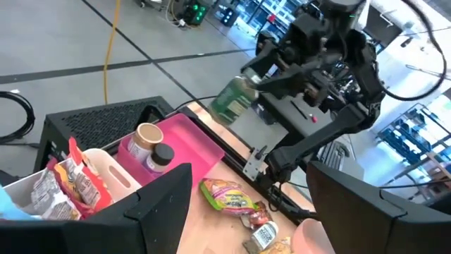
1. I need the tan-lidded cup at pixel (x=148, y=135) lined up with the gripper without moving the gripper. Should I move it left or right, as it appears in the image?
right
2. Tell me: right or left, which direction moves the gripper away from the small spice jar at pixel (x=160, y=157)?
right
